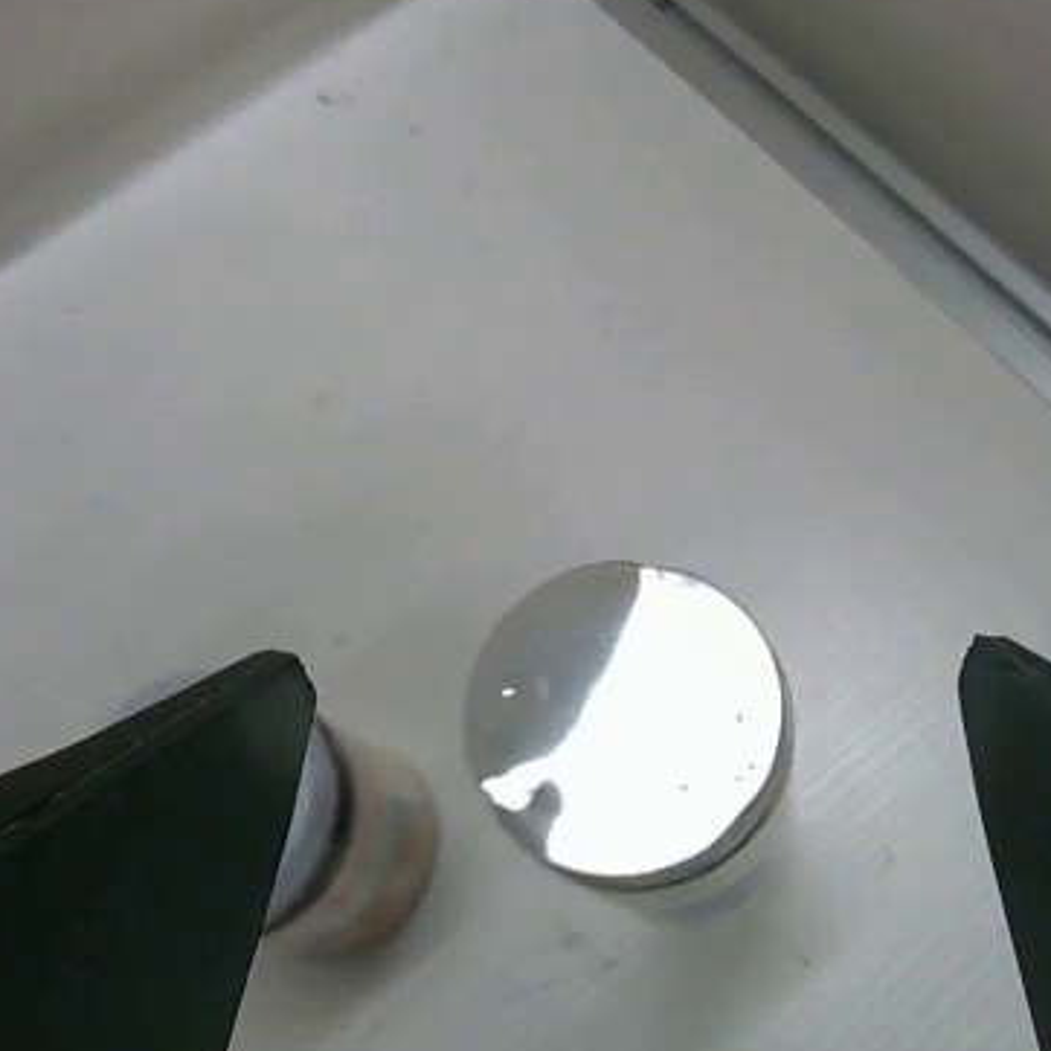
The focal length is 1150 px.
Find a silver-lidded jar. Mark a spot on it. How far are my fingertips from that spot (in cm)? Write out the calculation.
Where the fingertips would meet: at (631, 673), depth ≈ 14.9 cm
Silver-lidded jar: at (628, 709), depth ≈ 20.2 cm
Forward = object depth - fingertip depth = 20.2 - 14.9 = 5.3 cm
Right of the fingertips ≈ -0.2 cm
Down from the fingertips ≈ 1.3 cm
Distance = √(forward² + right² + down²) = √(5.3² + (-0.2)² + 1.3²) = 5.5 cm
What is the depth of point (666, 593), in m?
0.208
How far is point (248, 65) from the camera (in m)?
0.476
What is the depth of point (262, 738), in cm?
13.2
